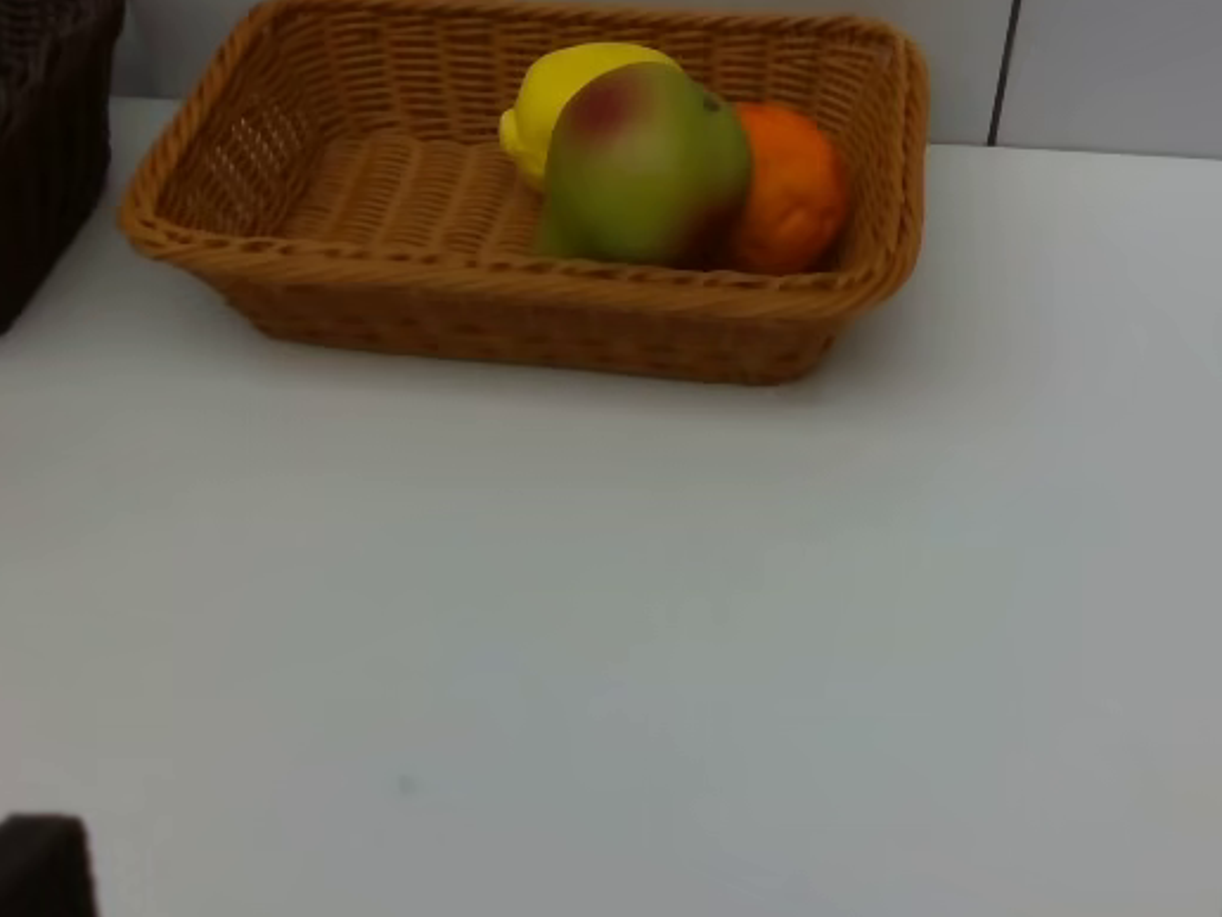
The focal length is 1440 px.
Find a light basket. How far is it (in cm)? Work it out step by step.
Pixel: (512, 323)
Endpoints: (141, 162), (923, 208)
Size in pixels = √((923 − 141)² + (208 − 162)²) = 783 px
Real size ≈ 30.3 cm
Depth = focal length × real size / size in pixels = 1440 × 30.3 / 783 = 55.7 cm
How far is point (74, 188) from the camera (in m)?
0.636
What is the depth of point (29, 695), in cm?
47.6
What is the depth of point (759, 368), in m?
0.561
